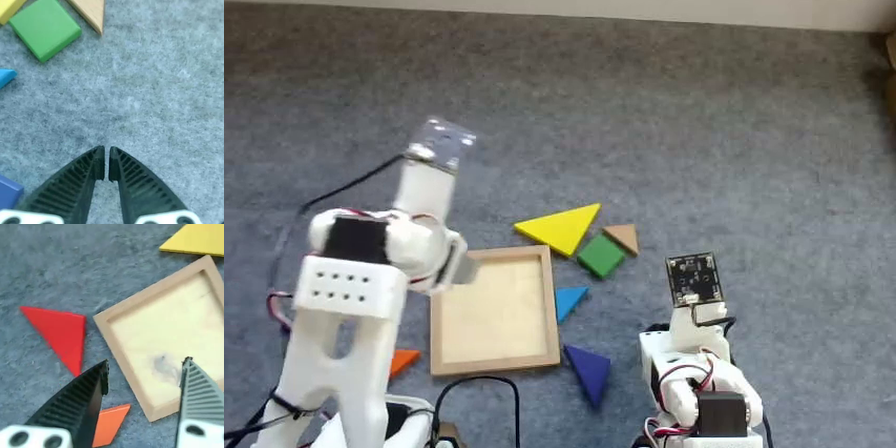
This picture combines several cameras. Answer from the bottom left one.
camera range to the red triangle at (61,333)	21.1 cm
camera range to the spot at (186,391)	9.5 cm
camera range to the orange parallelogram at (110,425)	21.9 cm
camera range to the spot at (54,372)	22.6 cm
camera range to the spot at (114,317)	20.7 cm
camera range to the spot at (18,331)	22.5 cm
